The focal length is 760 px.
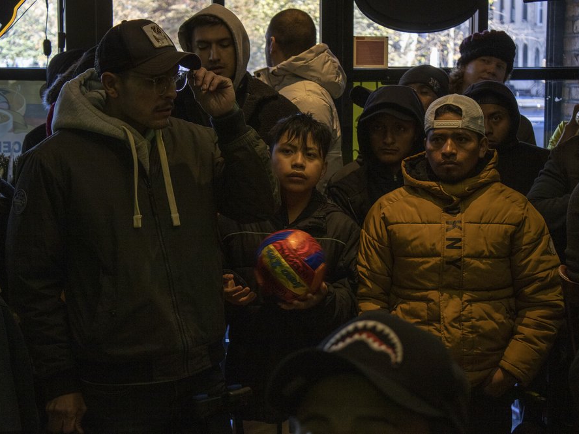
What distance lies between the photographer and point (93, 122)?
2392 mm

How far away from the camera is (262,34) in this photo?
17.4 feet

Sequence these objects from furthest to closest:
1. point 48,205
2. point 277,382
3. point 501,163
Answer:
point 501,163
point 48,205
point 277,382

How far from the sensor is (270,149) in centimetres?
324

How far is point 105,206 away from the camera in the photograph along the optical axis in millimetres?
2353

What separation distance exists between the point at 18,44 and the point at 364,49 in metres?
2.36

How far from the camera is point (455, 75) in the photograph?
438cm

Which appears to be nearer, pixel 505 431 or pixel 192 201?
pixel 192 201

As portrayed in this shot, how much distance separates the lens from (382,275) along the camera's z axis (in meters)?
3.02

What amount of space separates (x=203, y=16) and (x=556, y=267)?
186cm

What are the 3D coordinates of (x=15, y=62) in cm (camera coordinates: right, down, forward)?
(-183, -104, 512)

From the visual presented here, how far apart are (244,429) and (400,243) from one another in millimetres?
1002

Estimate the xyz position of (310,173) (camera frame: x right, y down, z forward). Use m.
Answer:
(0.08, -0.18, 3.12)

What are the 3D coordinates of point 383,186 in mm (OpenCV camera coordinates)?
(434, -140, 3501)

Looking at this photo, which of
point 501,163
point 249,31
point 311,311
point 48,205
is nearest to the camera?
point 48,205

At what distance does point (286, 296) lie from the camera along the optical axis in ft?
8.94

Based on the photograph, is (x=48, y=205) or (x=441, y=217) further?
(x=441, y=217)

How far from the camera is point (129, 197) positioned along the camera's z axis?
2.39m

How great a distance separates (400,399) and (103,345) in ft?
4.30

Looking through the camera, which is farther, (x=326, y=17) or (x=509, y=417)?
(x=326, y=17)

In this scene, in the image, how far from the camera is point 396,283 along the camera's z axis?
3.04 metres

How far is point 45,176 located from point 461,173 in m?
1.63

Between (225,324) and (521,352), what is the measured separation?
114 centimetres
